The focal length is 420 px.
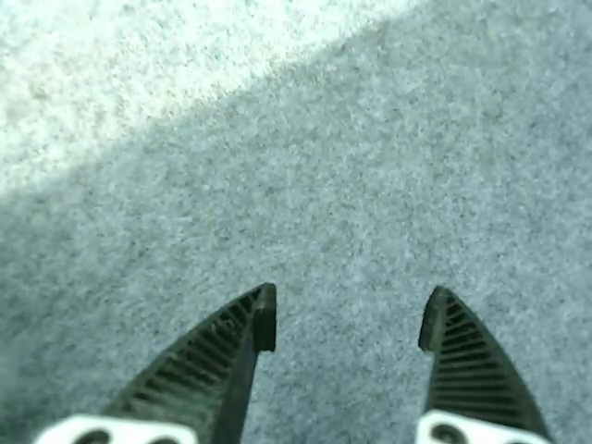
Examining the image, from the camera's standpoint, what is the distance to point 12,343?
0.423 ft

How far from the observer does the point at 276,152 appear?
15.7 centimetres

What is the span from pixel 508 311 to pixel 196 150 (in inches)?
5.11

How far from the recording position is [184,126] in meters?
0.153

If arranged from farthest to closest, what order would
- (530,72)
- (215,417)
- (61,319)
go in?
(530,72)
(61,319)
(215,417)

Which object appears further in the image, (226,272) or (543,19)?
(543,19)

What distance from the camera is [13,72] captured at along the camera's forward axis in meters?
0.148

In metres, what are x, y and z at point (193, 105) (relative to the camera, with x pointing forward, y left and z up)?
(0.156, 0.042, 0.043)

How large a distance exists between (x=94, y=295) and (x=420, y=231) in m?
0.116

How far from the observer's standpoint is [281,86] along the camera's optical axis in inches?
6.45

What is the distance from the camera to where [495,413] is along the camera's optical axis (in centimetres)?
8.0

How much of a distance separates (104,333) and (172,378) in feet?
0.198

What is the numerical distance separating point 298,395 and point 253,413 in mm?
15

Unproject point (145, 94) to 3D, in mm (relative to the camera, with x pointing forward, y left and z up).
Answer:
(154, 59, 46)

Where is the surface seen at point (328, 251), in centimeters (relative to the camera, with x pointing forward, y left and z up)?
(15.1, -0.8, -1.1)

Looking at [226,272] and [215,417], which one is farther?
[226,272]

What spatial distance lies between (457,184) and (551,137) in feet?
0.170

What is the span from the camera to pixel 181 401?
0.080m

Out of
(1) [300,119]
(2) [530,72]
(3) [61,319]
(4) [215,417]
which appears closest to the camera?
(4) [215,417]

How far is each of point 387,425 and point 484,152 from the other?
0.367ft

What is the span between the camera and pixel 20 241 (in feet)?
0.445

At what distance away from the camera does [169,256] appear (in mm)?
142

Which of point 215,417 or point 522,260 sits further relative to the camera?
point 522,260
